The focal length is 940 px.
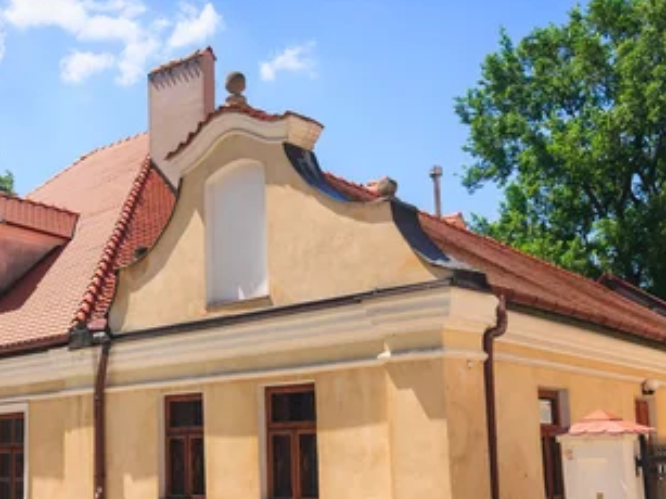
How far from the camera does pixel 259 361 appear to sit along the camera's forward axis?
11.6 metres

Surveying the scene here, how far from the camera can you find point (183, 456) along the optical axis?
12398 millimetres

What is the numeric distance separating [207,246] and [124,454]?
125 inches

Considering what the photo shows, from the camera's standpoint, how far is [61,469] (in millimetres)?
13579

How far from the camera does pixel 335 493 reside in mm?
10783

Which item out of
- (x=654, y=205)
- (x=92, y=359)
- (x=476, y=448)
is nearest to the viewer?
(x=476, y=448)

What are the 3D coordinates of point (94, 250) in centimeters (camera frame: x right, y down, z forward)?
(-411, 2, 1589)

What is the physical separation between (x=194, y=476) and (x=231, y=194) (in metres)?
3.75

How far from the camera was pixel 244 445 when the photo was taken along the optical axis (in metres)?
11.6

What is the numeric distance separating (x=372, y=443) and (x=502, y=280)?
3290 mm

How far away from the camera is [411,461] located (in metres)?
10.2

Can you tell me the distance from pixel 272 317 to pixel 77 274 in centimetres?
544

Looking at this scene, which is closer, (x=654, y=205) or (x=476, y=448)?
(x=476, y=448)

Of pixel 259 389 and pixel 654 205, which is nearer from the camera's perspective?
pixel 259 389

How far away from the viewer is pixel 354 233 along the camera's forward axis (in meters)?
11.0

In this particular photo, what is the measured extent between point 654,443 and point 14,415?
31.1 feet

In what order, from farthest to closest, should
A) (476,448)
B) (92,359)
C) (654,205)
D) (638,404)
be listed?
(654,205), (638,404), (92,359), (476,448)

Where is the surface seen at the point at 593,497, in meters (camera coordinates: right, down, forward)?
(2.64, 2.54, 9.93)

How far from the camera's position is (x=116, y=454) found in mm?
12923

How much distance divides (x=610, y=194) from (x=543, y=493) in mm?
28032

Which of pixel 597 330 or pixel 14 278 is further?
pixel 14 278

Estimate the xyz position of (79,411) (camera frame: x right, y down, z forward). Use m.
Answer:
(-3.69, 2.35, 13.39)

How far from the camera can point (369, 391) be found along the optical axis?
1068cm
